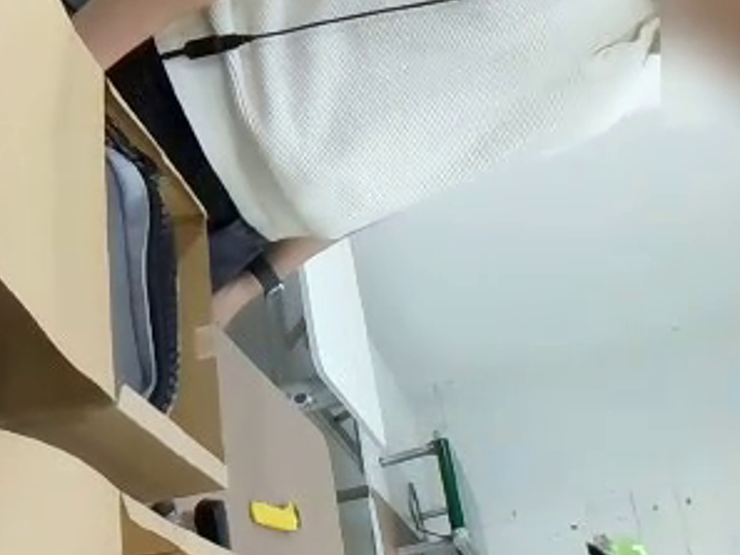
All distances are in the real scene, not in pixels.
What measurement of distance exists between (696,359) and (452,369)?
4.003 feet

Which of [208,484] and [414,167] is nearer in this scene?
[208,484]

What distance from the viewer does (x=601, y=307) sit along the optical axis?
4.151m

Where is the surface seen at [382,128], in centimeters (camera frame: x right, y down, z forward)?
(1.4, -15.4, 92.3)

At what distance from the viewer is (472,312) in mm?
4115

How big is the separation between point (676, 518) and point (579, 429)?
63.5 centimetres

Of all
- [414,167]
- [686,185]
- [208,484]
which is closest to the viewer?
[208,484]

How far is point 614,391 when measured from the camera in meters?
4.244

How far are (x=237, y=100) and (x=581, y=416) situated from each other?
3.581 m

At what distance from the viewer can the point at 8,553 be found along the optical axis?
0.338 m

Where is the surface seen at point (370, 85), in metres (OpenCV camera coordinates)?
(0.002, -0.194, 0.902)

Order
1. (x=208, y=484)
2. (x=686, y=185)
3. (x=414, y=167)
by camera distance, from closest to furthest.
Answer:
(x=208, y=484) → (x=414, y=167) → (x=686, y=185)

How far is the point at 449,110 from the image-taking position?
0.919m

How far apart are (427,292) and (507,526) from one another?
1.129 m

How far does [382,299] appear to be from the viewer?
13.181 ft

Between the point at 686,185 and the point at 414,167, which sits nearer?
the point at 414,167

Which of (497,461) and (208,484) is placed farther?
(497,461)

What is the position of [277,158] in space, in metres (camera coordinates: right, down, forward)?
(-0.095, -0.125, 0.932)

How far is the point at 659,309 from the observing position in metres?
4.177

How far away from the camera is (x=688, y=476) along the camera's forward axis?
393.9 cm

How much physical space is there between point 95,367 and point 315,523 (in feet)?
2.438

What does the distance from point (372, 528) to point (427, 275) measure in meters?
1.725

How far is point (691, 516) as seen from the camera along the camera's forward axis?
151.31 inches
